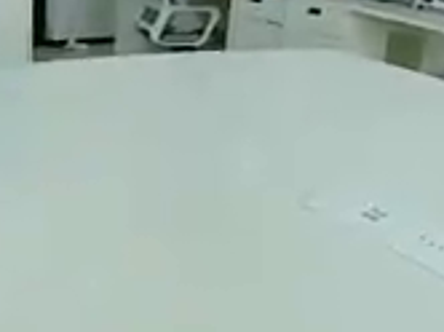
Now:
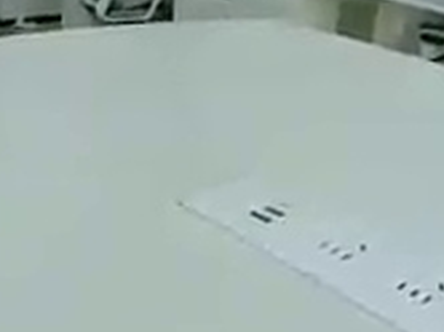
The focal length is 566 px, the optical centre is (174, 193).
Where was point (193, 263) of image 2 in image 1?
[324, 248]
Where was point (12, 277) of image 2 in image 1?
[184, 254]
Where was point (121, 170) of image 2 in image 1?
[247, 177]
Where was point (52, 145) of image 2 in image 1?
[181, 155]
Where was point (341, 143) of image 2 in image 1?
[418, 162]
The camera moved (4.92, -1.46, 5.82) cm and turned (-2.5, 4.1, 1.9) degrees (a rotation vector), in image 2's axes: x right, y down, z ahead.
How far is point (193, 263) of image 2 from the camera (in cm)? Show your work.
In image 1: (324, 248)
Lens distortion: too large to triangulate
Depth by eye ≈ 22.6 cm
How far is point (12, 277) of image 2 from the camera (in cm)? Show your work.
In image 1: (184, 254)
Lens distortion: too large to triangulate
Depth by eye ≈ 21.0 cm
